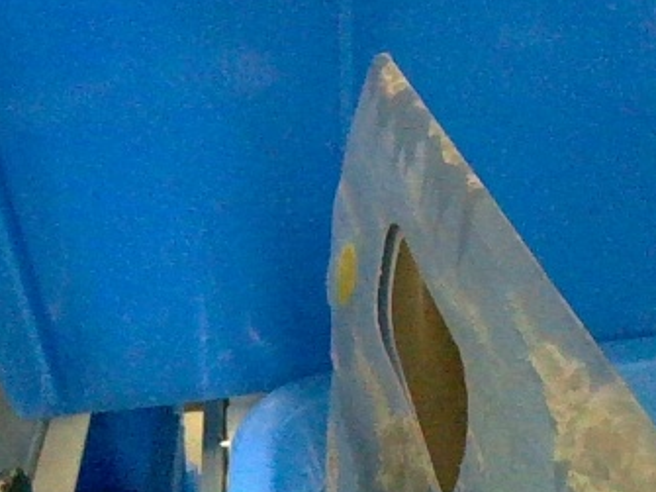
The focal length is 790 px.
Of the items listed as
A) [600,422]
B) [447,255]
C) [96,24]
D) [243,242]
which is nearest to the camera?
[600,422]

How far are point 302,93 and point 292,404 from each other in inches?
3.89

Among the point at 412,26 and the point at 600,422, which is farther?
the point at 412,26

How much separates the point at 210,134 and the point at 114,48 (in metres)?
0.034

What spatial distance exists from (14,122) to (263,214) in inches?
2.91

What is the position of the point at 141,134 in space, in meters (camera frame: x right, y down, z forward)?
(-0.052, -0.031, 0.220)

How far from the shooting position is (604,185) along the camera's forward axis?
0.813 feet

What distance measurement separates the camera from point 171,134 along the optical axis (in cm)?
22.2

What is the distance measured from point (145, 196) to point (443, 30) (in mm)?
95

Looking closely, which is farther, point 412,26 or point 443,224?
point 412,26

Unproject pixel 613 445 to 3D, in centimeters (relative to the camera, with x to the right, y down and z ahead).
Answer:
(2.5, 1.8, 6.9)

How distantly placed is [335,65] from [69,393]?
0.143 metres

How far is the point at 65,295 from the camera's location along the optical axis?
246 mm

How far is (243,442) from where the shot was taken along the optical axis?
0.237 m

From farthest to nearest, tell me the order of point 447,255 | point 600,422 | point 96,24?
point 96,24, point 447,255, point 600,422

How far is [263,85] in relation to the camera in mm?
216

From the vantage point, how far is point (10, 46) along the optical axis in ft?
0.667

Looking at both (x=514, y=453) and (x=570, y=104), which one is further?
(x=570, y=104)

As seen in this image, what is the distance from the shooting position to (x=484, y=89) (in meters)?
0.224

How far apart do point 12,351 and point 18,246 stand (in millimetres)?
41

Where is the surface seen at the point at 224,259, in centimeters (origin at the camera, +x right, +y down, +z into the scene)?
(-3.2, 0.4, 24.4)

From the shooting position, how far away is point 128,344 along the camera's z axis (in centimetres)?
25.8

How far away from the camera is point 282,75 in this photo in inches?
8.46
